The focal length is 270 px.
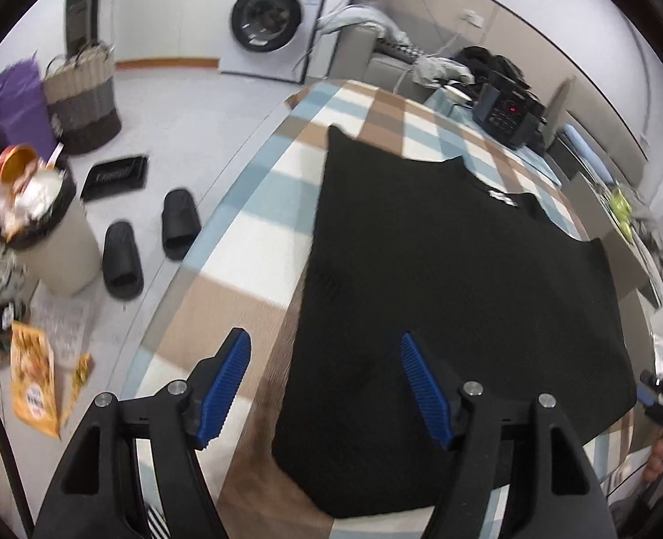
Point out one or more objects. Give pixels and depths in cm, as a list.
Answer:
- checked cover (243, 245): 21.1 cm
- black garment (457, 294): 21.7 cm

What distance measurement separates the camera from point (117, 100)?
116.9 centimetres

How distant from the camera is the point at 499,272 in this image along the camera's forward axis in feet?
0.81

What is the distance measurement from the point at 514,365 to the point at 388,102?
0.50 metres

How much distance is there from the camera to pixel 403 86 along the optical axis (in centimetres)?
131.2

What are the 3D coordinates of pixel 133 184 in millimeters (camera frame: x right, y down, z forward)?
(-733, -310, 790)

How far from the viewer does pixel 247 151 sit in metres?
1.10

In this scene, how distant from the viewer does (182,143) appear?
102.8 cm

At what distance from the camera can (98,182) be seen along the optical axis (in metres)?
0.72

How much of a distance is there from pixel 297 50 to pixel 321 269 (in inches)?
75.73

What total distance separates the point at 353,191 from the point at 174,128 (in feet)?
4.32

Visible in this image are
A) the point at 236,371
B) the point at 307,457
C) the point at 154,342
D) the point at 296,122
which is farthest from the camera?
the point at 296,122

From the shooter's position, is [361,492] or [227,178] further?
[227,178]

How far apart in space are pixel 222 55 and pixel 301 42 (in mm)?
635

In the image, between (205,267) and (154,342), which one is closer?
(154,342)

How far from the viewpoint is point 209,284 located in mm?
185

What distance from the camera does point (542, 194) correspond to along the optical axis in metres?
0.46

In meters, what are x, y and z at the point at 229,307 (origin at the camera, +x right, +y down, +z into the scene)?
(-0.070, 0.026, 0.180)
